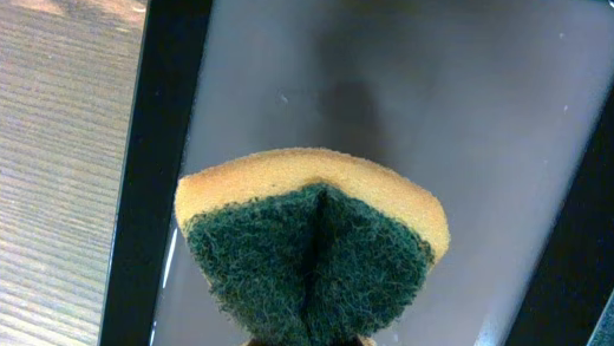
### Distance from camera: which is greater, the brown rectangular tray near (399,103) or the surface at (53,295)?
the surface at (53,295)

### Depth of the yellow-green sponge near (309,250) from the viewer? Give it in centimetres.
~7.7 centimetres

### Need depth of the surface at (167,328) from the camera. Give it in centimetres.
~19.9 centimetres

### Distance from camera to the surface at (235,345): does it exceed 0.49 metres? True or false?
false

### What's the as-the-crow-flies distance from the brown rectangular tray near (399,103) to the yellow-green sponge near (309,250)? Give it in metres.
~0.110 metres

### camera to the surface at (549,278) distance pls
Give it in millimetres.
~167 millimetres

